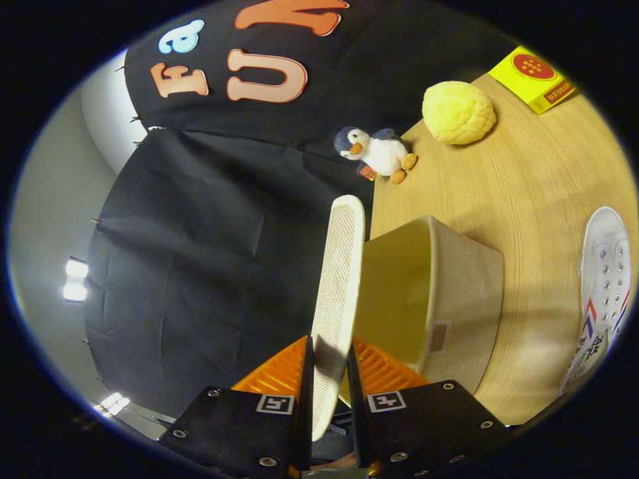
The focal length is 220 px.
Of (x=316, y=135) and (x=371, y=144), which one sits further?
(x=316, y=135)

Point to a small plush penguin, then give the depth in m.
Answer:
(378,153), 0.504 m

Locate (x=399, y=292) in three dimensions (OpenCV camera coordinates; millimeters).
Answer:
(151, 114, 382)

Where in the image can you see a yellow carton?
[532, 78]

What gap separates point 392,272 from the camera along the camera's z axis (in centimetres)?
38.1

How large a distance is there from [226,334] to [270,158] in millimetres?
922

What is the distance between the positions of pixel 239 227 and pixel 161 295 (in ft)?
1.643

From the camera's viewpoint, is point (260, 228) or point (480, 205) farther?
point (260, 228)

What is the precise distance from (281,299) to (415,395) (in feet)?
2.898

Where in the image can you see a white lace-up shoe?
[603,286]

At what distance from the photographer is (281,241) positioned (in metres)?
0.941

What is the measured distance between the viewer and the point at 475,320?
17.7 centimetres

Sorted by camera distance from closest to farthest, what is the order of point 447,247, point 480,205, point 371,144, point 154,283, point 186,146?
point 447,247 < point 480,205 < point 371,144 < point 154,283 < point 186,146

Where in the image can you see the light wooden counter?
[531, 199]

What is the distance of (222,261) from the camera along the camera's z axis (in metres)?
0.850

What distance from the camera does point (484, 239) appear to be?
0.923 ft

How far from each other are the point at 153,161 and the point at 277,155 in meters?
0.663

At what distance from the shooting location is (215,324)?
0.781 metres

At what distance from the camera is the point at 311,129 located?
0.820 metres

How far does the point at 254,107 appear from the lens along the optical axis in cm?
69.9

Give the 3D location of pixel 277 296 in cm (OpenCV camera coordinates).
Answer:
(-17.8, 27.6, 88.8)

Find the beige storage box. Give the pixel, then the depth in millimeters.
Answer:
[464,293], 179 millimeters
